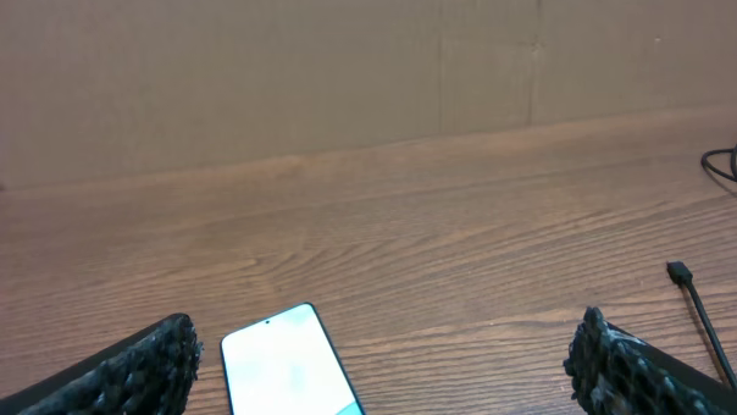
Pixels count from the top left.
Could you tell me the side and height adjustment to line the gripper up with the phone?
=> That's 7.1 centimeters to the left and 15.5 centimeters down.
If we only count the gripper's forward direction, how far is the phone from the fingertips?
=> Looks like 11.7 centimeters.
